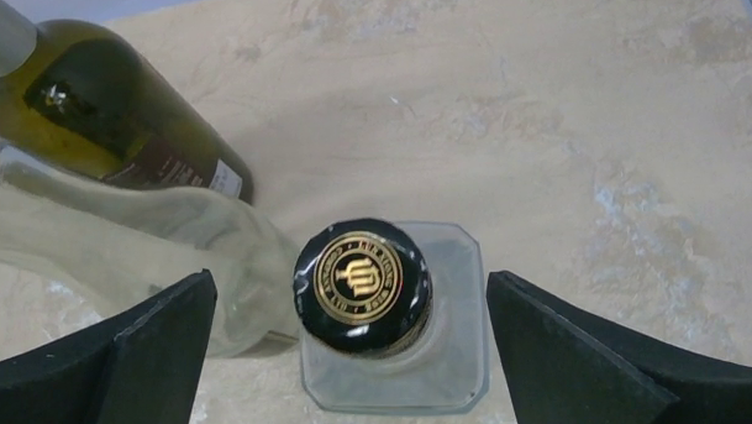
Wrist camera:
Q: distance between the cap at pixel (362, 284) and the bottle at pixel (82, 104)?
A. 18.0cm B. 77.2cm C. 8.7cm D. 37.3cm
A. 18.0cm
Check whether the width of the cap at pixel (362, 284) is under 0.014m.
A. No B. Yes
A. No
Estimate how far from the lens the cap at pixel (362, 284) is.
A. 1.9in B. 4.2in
B. 4.2in
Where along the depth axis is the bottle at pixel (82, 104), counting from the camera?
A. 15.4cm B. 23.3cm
B. 23.3cm
